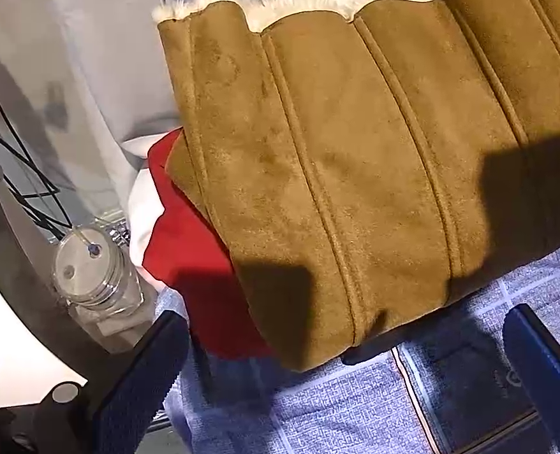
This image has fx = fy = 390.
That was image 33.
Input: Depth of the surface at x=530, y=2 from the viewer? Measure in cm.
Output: 20.5 centimetres
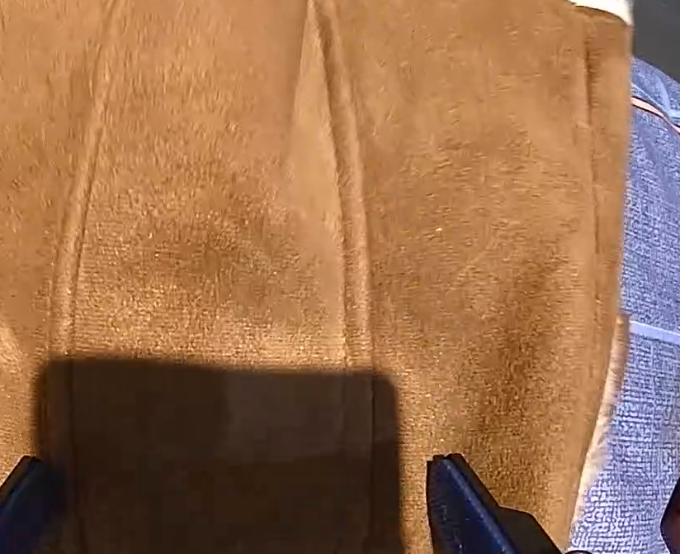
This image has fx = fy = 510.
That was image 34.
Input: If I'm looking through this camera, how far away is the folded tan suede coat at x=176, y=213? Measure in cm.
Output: 13.0 centimetres
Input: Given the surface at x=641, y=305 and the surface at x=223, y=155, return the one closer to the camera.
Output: the surface at x=223, y=155
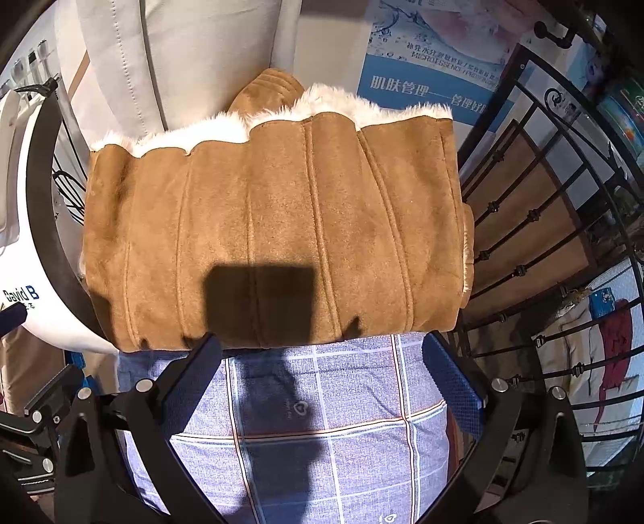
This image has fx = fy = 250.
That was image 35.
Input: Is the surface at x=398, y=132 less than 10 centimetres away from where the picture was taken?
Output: no
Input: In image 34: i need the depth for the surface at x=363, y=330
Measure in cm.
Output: 14.2 centimetres
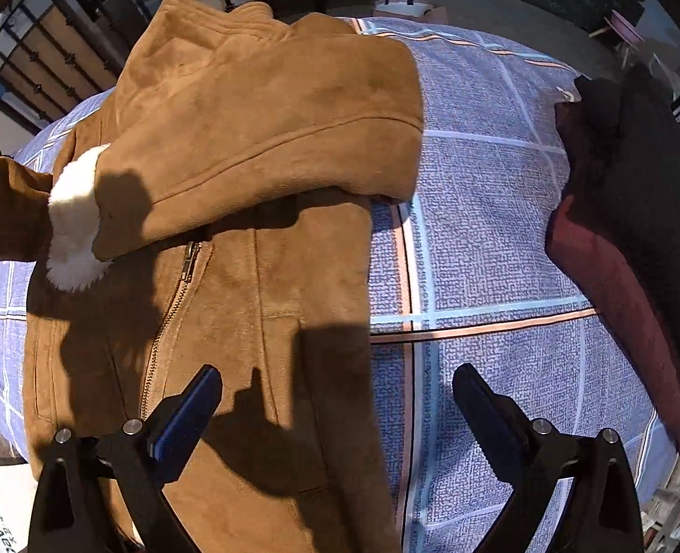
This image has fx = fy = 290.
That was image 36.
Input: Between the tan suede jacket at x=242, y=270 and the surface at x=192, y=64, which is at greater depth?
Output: the surface at x=192, y=64
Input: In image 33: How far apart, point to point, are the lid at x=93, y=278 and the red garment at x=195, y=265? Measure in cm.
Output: 22.3 centimetres
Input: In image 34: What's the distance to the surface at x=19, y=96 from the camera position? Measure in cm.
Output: 13.4 centimetres
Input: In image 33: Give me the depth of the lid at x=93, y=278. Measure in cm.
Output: 43.3 centimetres
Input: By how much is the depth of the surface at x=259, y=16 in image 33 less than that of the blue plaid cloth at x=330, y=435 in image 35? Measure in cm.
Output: 14.7 centimetres
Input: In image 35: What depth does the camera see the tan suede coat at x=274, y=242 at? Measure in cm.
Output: 24.2 centimetres
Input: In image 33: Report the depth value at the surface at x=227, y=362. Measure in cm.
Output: 41.8 centimetres
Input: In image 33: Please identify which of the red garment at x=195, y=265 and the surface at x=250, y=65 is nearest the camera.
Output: the surface at x=250, y=65
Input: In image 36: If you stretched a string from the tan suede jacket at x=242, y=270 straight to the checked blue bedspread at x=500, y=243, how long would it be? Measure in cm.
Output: 18.6 centimetres
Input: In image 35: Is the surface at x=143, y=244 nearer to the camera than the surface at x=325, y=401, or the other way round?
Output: the surface at x=143, y=244
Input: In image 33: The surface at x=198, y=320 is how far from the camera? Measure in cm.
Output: 30.5 centimetres
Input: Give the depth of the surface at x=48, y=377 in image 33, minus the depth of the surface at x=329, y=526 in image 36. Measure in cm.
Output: 22.8 centimetres
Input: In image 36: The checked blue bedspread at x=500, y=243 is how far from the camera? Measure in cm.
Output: 19.2 centimetres
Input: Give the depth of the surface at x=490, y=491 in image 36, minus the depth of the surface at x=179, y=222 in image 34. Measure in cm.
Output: 2.3 centimetres
